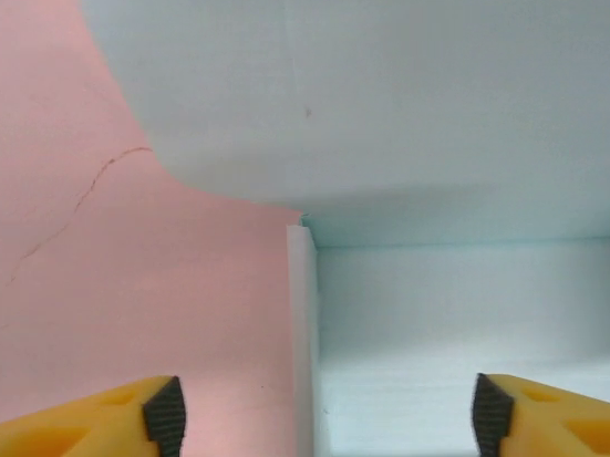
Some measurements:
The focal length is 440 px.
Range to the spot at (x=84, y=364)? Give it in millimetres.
175 mm
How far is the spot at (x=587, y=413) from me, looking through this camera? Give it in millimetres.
70 mm
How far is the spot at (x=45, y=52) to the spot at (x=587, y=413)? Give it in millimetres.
247 mm
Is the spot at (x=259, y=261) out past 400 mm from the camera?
nope
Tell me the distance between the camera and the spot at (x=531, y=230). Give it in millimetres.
159 mm
